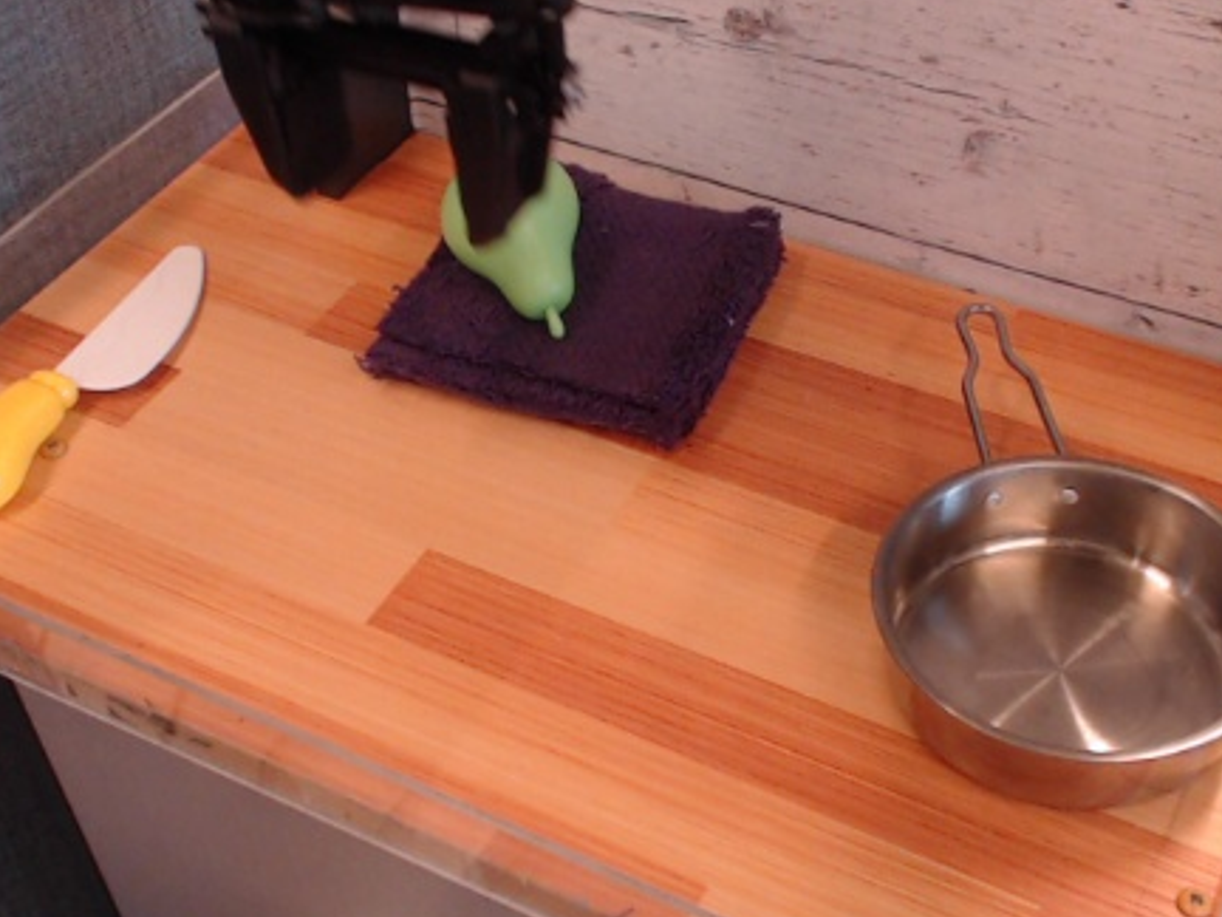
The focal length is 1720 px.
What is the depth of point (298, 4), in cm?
41.3
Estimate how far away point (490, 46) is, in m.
0.384
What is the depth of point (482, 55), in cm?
38.6
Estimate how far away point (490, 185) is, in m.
0.401
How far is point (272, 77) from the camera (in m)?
0.414
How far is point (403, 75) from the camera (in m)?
0.402
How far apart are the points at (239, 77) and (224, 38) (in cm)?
1.1
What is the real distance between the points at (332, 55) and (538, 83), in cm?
5.7
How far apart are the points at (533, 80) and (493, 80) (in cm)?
1.0
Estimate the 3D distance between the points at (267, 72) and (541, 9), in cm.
7.9
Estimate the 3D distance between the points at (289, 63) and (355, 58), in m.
0.023
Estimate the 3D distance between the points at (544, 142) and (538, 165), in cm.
0.7
